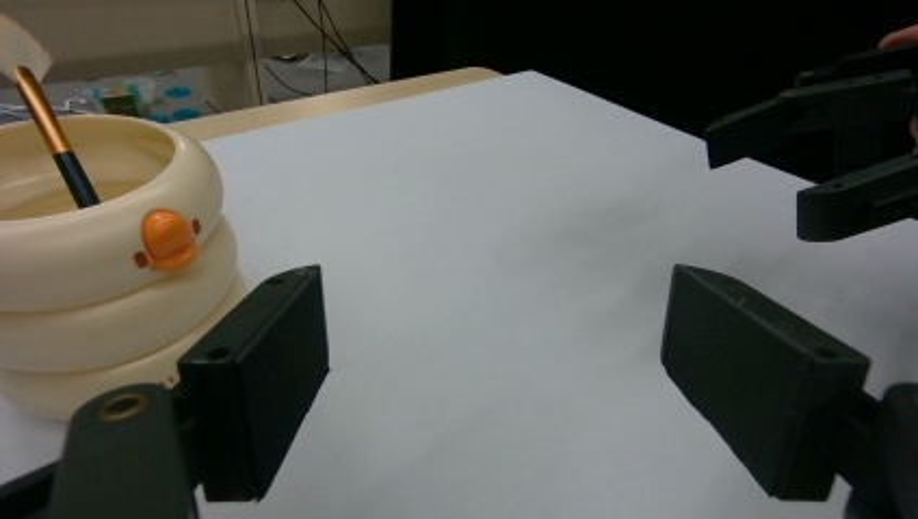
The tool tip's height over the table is 11.8 cm.
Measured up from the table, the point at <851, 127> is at 12.4 cm.
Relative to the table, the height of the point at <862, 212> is 11.5 cm.
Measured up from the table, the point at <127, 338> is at 5.3 cm.
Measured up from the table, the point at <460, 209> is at 0.0 cm.
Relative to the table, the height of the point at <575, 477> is 0.0 cm.
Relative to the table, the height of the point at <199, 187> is 9.3 cm.
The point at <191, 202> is 9.2 cm above the table.
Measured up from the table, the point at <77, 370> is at 4.1 cm.
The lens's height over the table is 19.4 cm.
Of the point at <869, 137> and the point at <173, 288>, the point at <869, 137> is higher.
